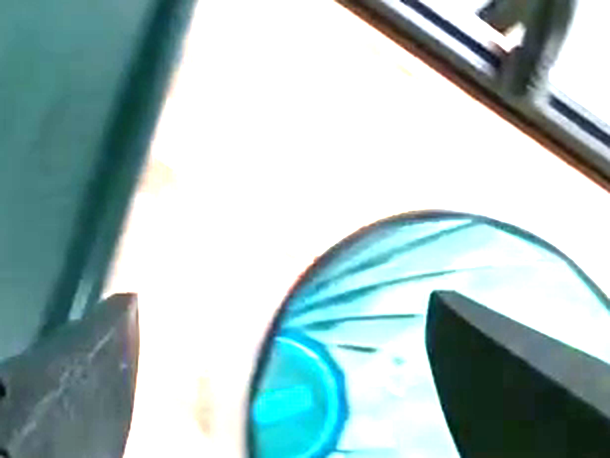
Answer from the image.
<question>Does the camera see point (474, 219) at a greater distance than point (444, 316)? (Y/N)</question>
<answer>Y.</answer>
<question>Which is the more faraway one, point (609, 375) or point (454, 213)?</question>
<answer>point (454, 213)</answer>
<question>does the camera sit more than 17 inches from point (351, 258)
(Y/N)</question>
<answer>N.</answer>
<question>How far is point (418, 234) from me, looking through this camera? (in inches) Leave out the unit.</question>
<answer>12.7</answer>
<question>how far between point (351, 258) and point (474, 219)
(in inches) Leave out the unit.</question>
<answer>2.7</answer>
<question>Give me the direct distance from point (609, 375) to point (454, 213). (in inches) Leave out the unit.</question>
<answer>10.1</answer>
